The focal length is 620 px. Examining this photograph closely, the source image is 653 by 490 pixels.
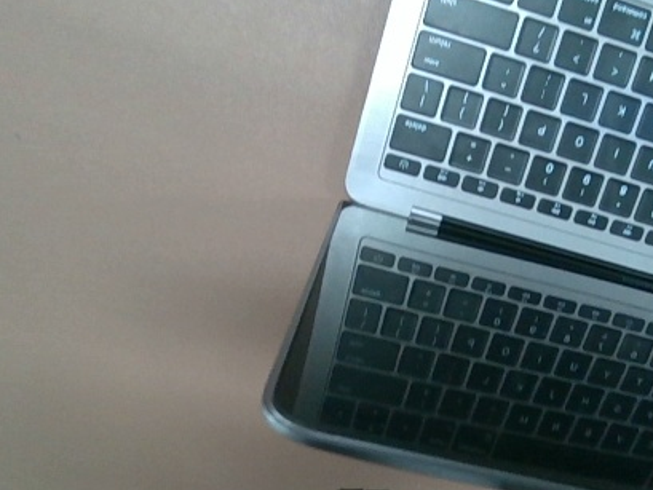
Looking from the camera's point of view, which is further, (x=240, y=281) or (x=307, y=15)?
(x=240, y=281)

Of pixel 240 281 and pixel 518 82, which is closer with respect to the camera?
pixel 518 82

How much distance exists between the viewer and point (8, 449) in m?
0.33

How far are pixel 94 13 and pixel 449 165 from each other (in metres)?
0.17

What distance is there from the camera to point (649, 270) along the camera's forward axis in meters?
0.29

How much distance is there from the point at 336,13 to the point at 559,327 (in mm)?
169

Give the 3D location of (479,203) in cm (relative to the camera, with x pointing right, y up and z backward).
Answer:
(7.3, 1.9, -28.8)

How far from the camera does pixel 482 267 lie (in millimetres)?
279

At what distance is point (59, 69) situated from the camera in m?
0.30

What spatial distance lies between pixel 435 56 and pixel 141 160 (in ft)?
0.47

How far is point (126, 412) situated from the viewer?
324mm

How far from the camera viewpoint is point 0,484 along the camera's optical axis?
33.6cm

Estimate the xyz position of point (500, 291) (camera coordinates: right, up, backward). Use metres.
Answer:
(0.076, -0.020, -0.264)

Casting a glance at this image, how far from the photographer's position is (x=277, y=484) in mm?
327

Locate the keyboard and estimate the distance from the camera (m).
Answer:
(634,112), 0.275 m

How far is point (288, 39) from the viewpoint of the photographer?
28.7 centimetres

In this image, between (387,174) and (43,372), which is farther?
(43,372)

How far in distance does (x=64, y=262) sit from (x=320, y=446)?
0.655 feet
